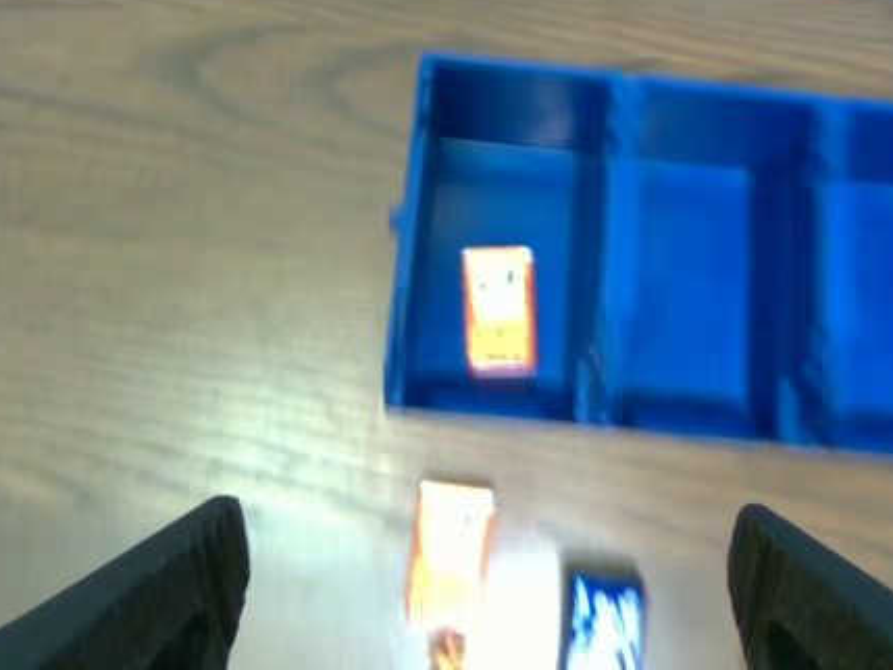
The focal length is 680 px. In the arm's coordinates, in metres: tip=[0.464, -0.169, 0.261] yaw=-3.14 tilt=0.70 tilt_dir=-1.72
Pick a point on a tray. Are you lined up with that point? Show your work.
Tray: pixel (804, 421)
Spot straight below the gripper: (440, 477)
Offset right in the picture ≈ 0.169 m
Offset up in the picture ≈ 0.032 m
Picture right, in the arm's axes = (cos(yaw), sin(yaw)) = (cos(-3.14), sin(-3.14)) = (-1.000, -0.002)
Picture up, in the arm's axes = (-sin(yaw), cos(yaw)) = (0.002, -1.000)
Move = offset right · picture right + offset up · picture up = 0.169 · (-1.000, -0.002) + 0.032 · (0.002, -1.000) = (-0.169, -0.032) m
Target = tip + move = (0.464, -0.169) + (-0.169, -0.032) = (0.295, -0.201) m
Distance to move = √((-0.169)² + (-0.032)²) = 0.172 m
Lined up (within 0.02 m)? 0.172 ≥ 0.02, so no
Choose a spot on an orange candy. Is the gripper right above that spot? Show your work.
Orange candy: pixel (496, 311)
Spot straight below the gripper: (440, 477)
Offset right in the picture ≈ 0.025 m
Offset up in the picture ≈ 0.086 m
Picture right, in the arm's axes = (cos(yaw), sin(yaw)) = (cos(-3.14), sin(-3.14)) = (-1.000, -0.002)
Picture up, in the arm's axes = (-sin(yaw), cos(yaw)) = (0.002, -1.000)
Move = offset right · picture right + offset up · picture up = 0.025 · (-1.000, -0.002) + 0.086 · (0.002, -1.000) = (-0.025, -0.086) m
Target = tip + move = (0.464, -0.169) + (-0.025, -0.086) = (0.439, -0.255) m
Distance to move = √((-0.025)² + (-0.086)²) = 0.090 m
Lined up (within 0.02 m)? 0.090 ≥ 0.02, so no
